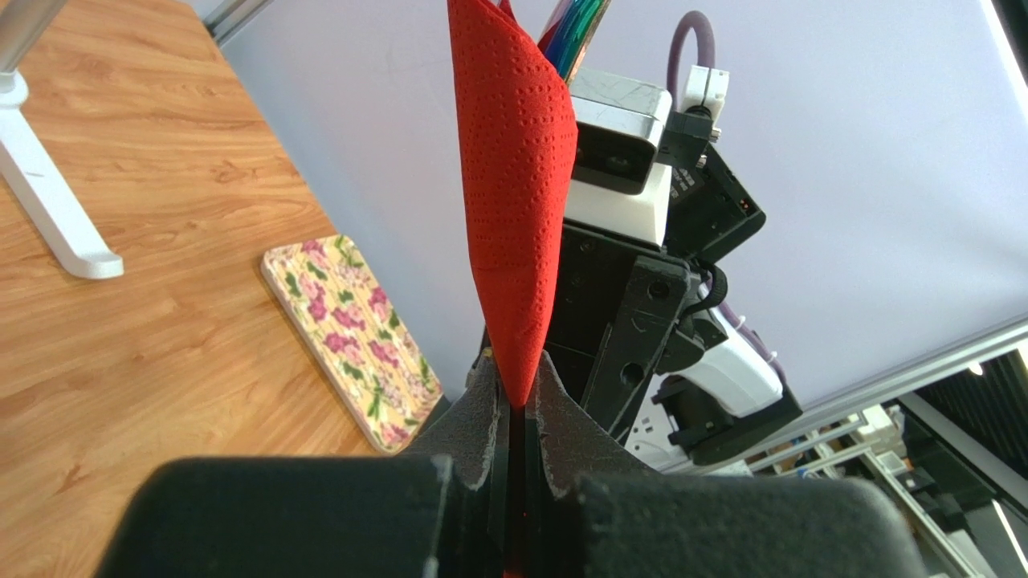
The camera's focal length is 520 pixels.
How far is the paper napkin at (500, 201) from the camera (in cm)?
9.7
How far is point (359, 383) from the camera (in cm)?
68.2
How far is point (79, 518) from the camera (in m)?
0.353
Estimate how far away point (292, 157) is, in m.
0.877
